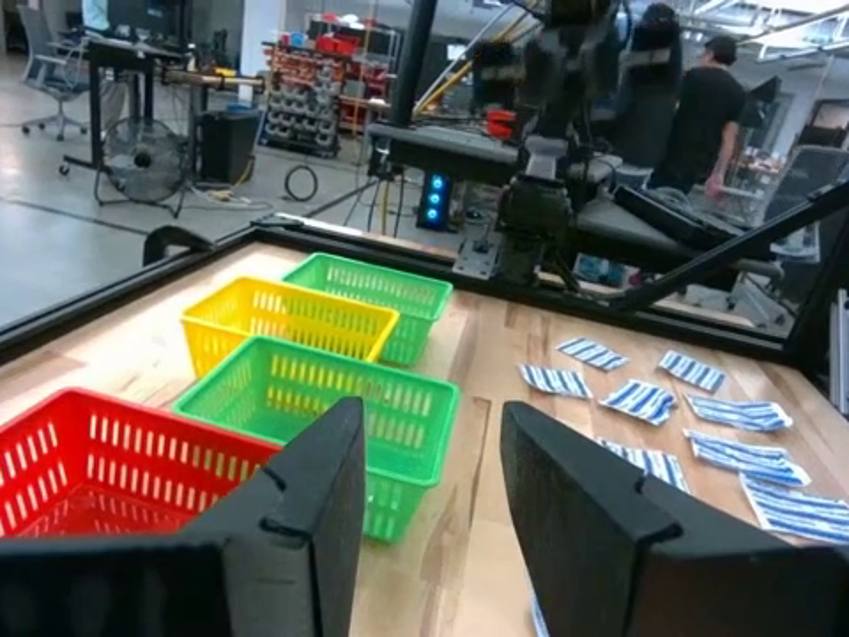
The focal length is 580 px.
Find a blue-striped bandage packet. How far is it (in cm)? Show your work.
Position in the image: (584, 351)
Opposite edges: (567, 343), (621, 365)
Size in pixels = √((621 - 567)² + (365 - 343)²) = 58 px
Actual size ≈ 6.2 cm
Distance from the camera = focal length × actual size / size in pixels = 580 × 6.2 / 58 = 62.0 cm
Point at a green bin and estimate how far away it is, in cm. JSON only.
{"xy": [273, 386], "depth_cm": 43.2}
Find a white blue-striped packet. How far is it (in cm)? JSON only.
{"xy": [819, 519], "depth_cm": 42.6}
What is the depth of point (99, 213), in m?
3.117
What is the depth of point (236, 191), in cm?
362.1
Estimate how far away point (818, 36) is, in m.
3.084
